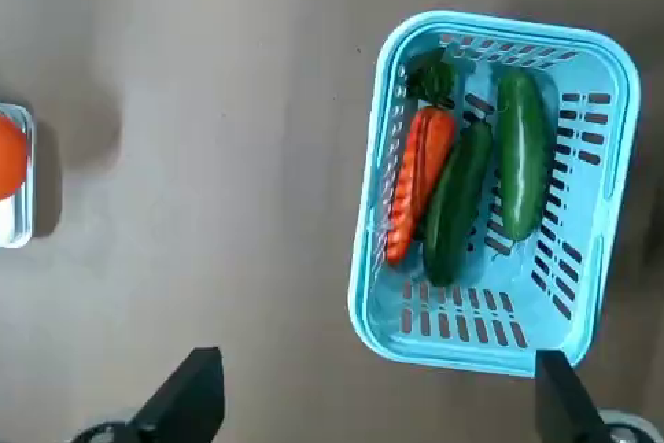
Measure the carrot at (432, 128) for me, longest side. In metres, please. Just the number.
0.167
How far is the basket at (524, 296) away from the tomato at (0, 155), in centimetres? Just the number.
50.3
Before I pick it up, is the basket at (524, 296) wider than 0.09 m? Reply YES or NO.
YES.
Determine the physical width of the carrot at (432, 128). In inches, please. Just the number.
1.4
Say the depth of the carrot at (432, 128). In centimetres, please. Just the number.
50.6
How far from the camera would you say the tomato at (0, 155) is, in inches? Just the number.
18.4
